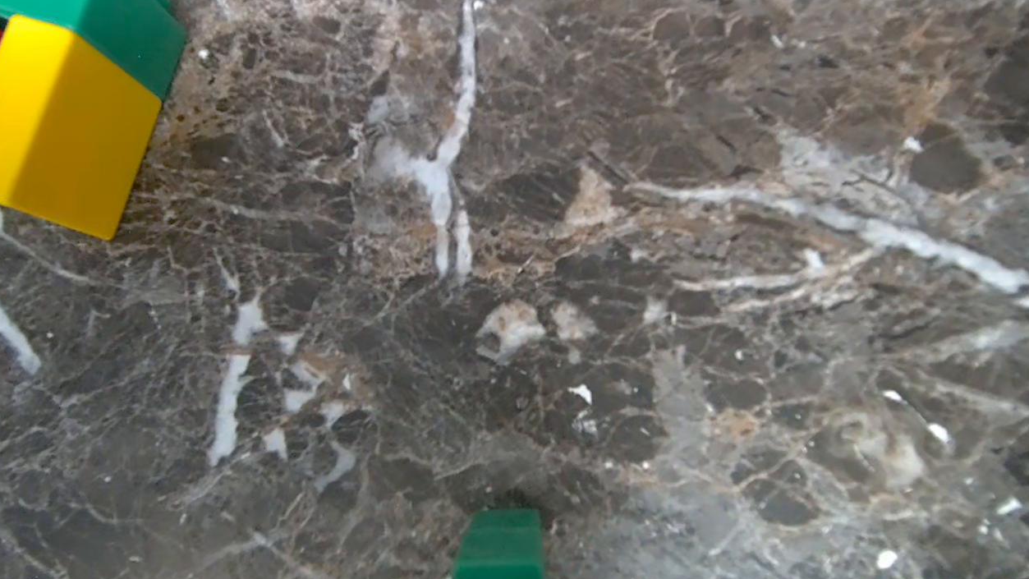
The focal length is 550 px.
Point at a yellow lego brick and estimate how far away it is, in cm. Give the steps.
Pixel: (59, 129)
Opposite edges: (27, 212), (89, 45)
Span in the image = √((89 − 27)² + (212 − 45)²) = 178 px
True span ≈ 3.8 cm
Distance from the camera = focal length × true span / span in the image = 550 × 3.8 / 178 = 11.7 cm
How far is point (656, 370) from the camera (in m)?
0.13
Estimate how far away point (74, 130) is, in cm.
12.7
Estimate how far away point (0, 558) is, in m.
0.14
